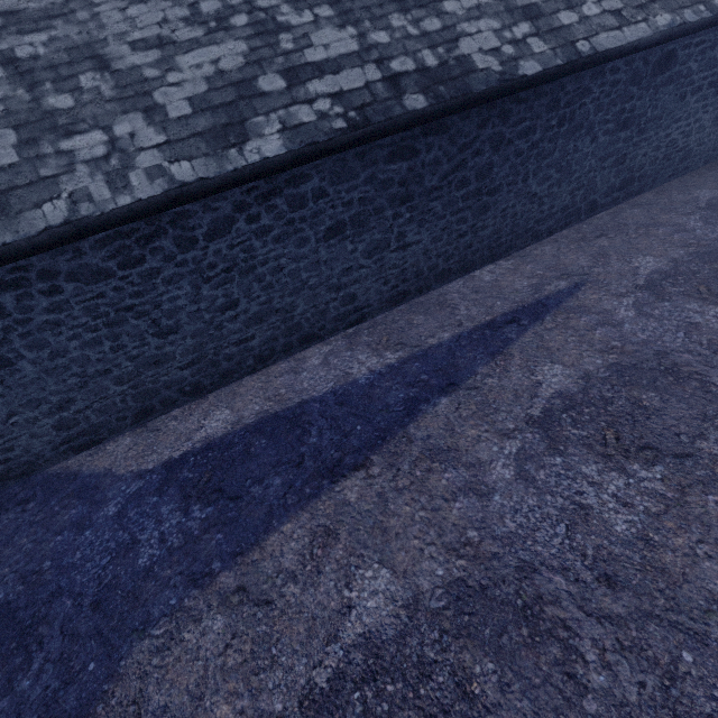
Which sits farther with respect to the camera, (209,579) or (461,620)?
(209,579)

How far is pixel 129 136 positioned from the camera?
4289 mm

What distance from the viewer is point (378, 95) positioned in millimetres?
4926

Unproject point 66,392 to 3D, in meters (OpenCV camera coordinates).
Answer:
(-4.01, 0.45, 4.93)

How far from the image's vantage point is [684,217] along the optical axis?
22.7ft

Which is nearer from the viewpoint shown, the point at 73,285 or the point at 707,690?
the point at 707,690

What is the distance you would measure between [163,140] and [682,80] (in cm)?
949

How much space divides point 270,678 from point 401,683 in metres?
1.03

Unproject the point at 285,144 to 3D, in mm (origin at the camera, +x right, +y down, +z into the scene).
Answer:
(-929, -2716, 4539)

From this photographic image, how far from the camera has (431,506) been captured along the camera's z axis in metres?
3.63

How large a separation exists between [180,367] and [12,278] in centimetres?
211

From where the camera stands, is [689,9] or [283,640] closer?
[283,640]

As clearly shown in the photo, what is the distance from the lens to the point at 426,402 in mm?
4719

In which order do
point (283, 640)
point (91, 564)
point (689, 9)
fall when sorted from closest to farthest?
point (283, 640)
point (91, 564)
point (689, 9)

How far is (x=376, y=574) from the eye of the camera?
3.25 metres

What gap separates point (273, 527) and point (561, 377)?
3.88 meters

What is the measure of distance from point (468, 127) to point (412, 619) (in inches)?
253

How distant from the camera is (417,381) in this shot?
199 inches

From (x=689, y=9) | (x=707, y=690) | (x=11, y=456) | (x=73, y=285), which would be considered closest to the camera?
(x=707, y=690)

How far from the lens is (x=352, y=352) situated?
5895mm

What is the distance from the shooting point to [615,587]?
2812 millimetres

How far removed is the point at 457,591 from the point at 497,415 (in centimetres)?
200

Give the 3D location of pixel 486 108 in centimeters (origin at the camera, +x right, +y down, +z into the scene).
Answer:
(197, -388, 555)
